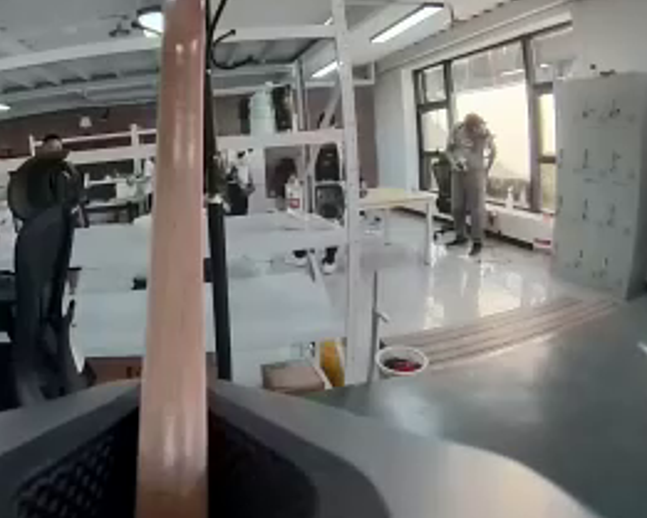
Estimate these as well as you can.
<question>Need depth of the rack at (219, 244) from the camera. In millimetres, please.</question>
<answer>1029 millimetres</answer>
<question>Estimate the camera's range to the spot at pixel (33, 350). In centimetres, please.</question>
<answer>73.0 centimetres</answer>
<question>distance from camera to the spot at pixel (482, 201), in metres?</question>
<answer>4.508 metres</answer>
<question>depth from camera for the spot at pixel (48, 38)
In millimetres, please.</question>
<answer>2709 millimetres</answer>
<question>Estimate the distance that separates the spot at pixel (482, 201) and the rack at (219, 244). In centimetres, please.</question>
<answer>413.2 centimetres</answer>
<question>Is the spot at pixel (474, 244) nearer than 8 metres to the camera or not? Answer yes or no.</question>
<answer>yes</answer>
